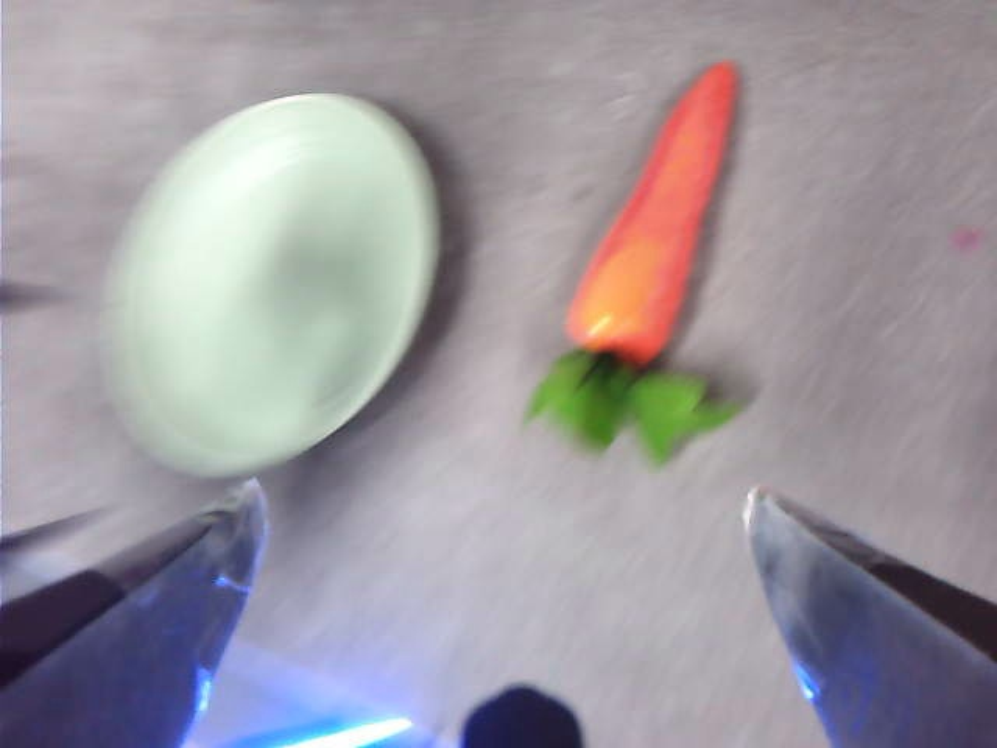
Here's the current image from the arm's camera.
Which direction, right or left, would the carrot at 655,234 travel in this view if relocated to the gripper's other side?
left
Which side edge, left or right, would the carrot at 655,234 leave the frame through if it took the longest horizontal path out?
left
